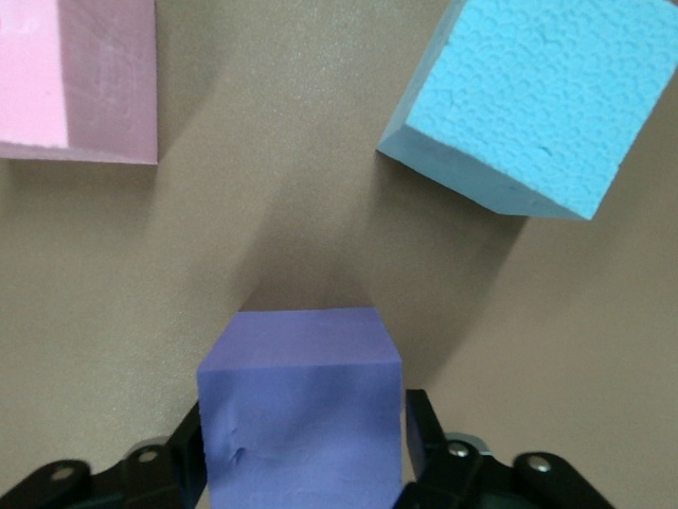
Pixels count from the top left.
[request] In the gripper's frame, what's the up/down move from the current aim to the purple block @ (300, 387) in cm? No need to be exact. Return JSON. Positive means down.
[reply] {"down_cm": -3}
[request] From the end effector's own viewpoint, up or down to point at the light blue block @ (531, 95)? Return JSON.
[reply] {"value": "up"}
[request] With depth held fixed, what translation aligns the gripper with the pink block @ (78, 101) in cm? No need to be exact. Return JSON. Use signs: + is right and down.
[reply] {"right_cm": -6, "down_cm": -11}
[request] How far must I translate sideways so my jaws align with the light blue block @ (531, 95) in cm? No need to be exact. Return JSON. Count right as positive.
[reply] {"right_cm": 6}
